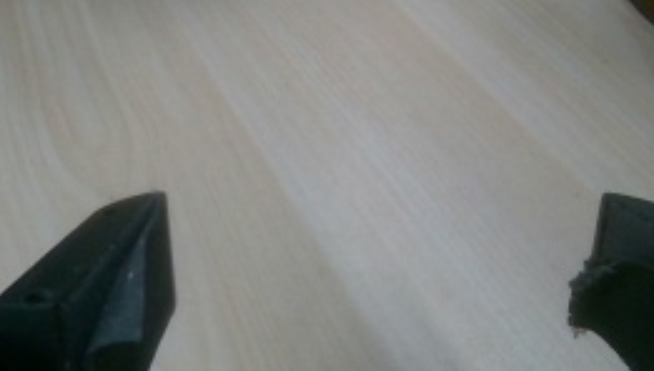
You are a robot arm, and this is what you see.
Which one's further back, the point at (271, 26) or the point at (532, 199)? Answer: The point at (271, 26).
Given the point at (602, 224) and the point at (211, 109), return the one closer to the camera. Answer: The point at (602, 224).
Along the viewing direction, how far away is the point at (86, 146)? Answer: About 18.7 cm.
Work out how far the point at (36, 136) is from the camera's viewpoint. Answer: About 19.1 cm.
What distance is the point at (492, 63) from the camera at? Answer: About 19.8 cm.
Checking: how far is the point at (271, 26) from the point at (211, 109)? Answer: About 4.7 cm.
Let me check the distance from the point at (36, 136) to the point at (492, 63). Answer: About 16.5 cm.
